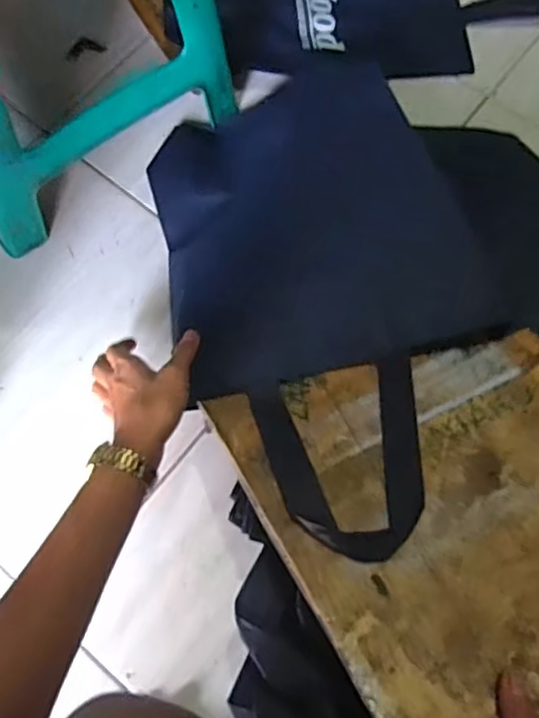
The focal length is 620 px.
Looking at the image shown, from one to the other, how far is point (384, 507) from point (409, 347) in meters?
0.15

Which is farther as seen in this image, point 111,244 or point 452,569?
point 111,244

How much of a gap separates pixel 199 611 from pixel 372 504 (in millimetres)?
239

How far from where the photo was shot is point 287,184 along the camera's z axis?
2.288 ft

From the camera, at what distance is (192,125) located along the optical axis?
77.1 cm

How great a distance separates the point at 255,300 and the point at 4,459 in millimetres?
320

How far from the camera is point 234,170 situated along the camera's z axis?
72.9 cm

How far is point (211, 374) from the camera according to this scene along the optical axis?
23.27 inches

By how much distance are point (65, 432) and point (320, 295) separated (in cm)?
31.5

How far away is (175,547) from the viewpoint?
63.2 centimetres

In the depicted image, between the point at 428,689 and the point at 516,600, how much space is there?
8.5 centimetres

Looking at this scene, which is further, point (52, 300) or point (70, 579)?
point (52, 300)

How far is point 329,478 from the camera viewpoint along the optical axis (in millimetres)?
508

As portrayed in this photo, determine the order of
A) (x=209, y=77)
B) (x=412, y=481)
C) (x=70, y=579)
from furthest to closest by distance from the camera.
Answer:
(x=209, y=77)
(x=412, y=481)
(x=70, y=579)

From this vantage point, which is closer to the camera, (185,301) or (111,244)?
(185,301)

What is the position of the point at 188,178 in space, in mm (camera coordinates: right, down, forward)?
(-98, -215, 734)

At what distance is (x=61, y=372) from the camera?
2.245 ft

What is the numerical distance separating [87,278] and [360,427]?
1.209 ft

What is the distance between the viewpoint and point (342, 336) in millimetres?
593

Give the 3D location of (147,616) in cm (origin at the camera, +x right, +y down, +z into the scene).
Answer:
(-12.1, 25.5, 61.2)

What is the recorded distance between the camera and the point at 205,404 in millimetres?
564

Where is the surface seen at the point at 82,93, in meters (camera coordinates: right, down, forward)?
(-0.241, -0.342, 0.778)

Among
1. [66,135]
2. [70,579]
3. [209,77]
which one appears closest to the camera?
[70,579]
